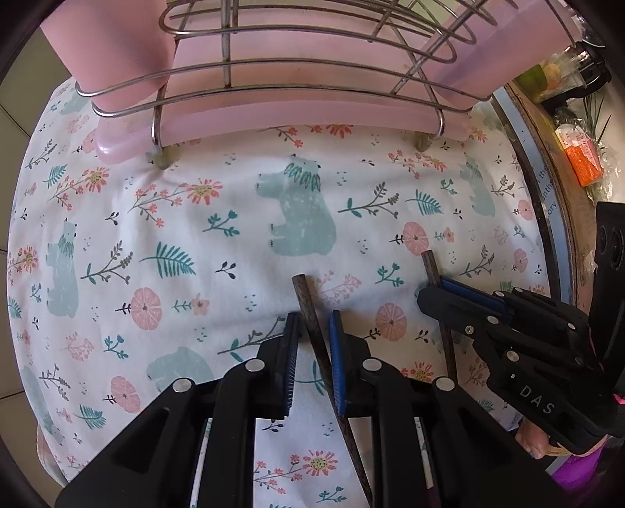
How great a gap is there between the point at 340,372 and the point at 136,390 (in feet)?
0.347

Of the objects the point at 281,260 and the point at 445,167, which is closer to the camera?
the point at 281,260

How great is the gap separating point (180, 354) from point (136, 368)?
0.095 ft

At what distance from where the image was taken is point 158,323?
0.095 meters

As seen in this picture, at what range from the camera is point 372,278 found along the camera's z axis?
0.123 m

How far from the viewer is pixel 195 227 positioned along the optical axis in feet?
0.346

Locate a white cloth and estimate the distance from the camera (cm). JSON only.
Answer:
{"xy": [219, 242], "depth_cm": 10.7}

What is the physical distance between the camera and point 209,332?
10.2 centimetres

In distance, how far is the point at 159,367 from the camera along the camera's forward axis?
0.092 meters

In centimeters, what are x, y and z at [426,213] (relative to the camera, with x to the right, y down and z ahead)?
(7.3, -2.9, 14.1)

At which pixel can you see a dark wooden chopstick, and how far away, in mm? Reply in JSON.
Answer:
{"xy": [309, 309], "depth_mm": 114}

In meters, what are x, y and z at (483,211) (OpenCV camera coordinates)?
(0.136, -0.037, 0.155)

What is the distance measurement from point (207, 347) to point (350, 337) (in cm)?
6.6

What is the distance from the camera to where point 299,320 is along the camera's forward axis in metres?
0.113

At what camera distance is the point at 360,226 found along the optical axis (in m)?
0.127

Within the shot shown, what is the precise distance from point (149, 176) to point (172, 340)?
90 mm

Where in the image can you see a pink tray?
(313,117)

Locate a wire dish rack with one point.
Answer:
(313, 74)

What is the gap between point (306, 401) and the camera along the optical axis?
0.353 ft

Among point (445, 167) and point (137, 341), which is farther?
point (445, 167)
